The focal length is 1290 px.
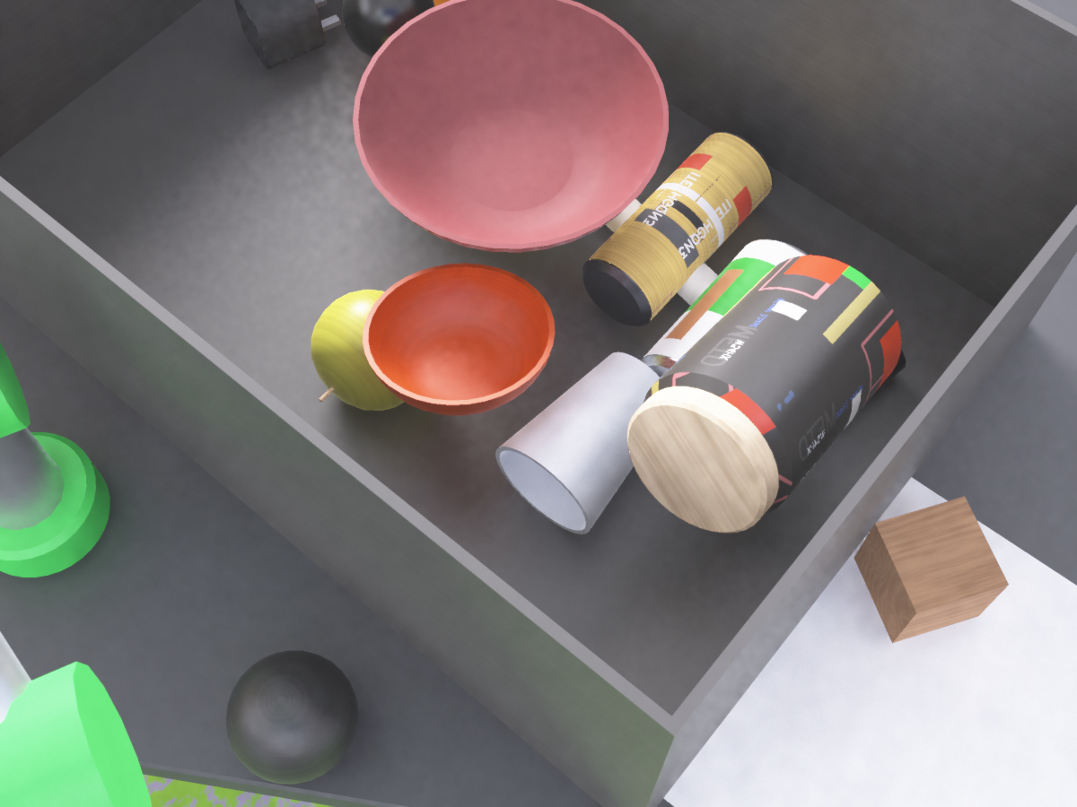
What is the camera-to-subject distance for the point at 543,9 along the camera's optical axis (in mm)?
755

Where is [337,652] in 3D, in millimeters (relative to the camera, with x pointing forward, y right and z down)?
(712, -111, 137)

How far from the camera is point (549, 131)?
763 mm

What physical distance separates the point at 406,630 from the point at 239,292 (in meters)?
0.257

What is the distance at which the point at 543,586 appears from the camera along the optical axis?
0.726m

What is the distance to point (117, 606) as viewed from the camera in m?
0.724

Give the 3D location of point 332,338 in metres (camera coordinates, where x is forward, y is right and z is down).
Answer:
(0.726, -0.116, -0.037)

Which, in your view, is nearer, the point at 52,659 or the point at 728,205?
the point at 52,659

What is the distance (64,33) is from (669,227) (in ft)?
1.373

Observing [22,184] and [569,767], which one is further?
[22,184]

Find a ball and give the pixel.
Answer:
[292,716]

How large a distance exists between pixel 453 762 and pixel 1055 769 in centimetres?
31.8

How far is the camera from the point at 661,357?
2.356 ft

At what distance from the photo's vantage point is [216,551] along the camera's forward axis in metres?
0.739

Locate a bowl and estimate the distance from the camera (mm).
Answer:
[459, 338], 733 mm

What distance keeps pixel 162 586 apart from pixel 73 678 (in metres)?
0.374

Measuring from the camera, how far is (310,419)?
0.775 meters

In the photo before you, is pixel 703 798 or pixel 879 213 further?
pixel 879 213

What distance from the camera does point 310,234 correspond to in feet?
2.744
